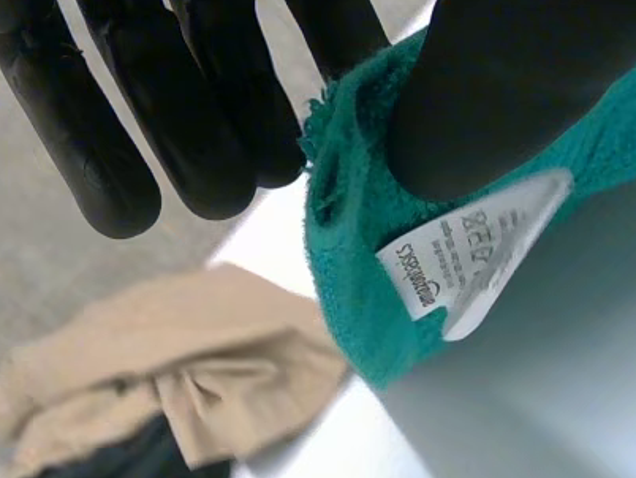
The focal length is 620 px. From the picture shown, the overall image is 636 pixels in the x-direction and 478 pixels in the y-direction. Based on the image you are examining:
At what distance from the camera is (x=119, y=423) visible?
1.425 feet

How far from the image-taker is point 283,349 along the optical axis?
0.43 meters

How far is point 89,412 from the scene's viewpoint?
456 millimetres

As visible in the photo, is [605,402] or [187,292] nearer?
[605,402]

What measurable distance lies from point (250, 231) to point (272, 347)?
32.6cm

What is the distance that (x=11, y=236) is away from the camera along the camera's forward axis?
692 mm

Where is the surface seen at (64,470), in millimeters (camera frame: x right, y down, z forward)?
(-172, 157, 413)

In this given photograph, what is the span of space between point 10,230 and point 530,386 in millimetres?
593

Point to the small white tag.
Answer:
(470, 257)

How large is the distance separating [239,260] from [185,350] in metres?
0.28

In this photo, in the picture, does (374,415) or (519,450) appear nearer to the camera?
(519,450)

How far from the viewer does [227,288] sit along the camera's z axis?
51.3cm

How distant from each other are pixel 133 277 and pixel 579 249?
0.55 meters

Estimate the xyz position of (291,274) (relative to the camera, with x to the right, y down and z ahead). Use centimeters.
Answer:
(-2.5, 3.3, 58.6)

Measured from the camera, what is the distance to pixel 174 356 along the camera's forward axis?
0.43 metres

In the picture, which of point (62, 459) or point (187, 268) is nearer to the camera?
point (62, 459)

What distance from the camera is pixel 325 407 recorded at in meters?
0.42

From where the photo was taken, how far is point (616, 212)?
35.6 cm
